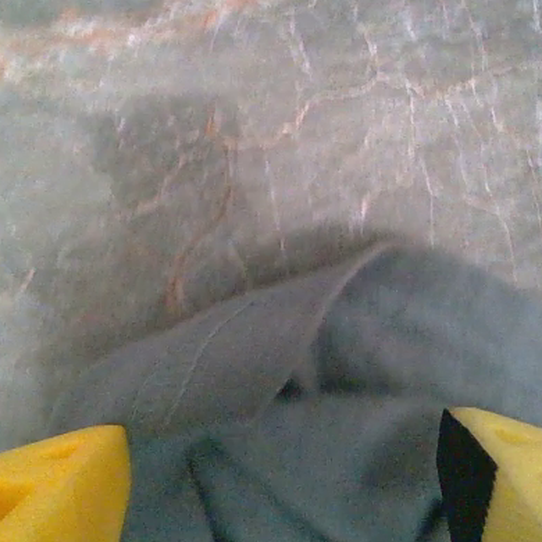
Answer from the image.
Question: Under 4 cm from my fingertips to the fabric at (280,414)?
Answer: Yes

